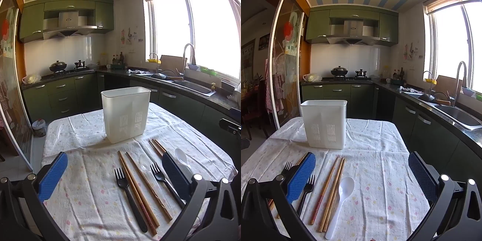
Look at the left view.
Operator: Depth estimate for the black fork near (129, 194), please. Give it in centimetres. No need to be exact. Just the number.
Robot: 21
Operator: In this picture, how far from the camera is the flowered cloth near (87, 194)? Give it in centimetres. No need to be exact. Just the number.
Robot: 21
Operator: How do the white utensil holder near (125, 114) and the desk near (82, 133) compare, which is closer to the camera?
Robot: white utensil holder
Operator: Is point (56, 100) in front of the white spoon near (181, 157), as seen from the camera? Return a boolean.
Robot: false
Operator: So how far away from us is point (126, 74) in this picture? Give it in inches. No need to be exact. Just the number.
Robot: 49
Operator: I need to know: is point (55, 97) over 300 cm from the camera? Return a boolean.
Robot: false
